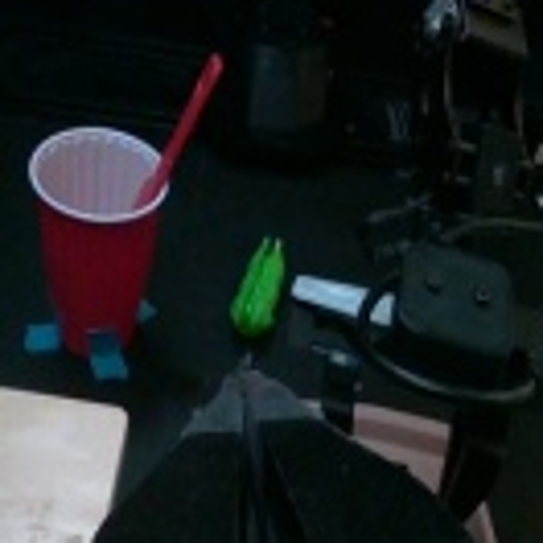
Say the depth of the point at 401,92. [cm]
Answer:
88.4cm
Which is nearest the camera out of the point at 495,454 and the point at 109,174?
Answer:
The point at 495,454
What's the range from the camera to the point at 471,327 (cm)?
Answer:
28.4cm
